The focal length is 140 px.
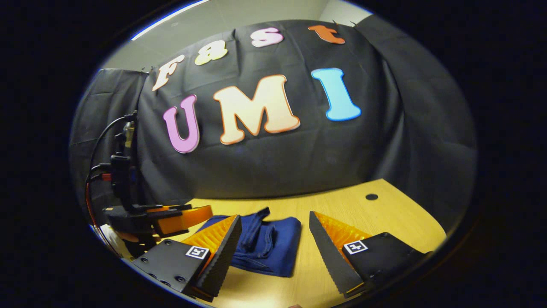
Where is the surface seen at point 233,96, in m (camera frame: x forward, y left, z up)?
(0.563, 0.189, 0.324)

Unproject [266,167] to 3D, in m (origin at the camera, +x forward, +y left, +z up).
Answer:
(0.618, 0.037, -0.051)

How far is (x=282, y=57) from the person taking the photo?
0.511m

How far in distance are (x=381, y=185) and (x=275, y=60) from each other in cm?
86.2

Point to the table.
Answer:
[384, 214]

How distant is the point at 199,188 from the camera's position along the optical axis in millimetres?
718

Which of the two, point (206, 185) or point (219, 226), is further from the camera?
point (206, 185)

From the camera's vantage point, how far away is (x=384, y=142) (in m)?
0.516

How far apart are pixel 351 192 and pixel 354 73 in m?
0.662

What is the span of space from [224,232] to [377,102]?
30.52 inches

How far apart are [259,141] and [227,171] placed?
0.805 ft

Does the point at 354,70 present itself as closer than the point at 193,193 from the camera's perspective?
Yes

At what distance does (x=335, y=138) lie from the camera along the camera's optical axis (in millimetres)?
539

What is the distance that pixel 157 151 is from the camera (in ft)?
2.206

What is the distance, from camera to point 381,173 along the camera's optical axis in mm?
549

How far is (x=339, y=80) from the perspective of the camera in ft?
1.614

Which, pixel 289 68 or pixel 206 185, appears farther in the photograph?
pixel 206 185

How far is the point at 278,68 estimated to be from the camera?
0.527 m
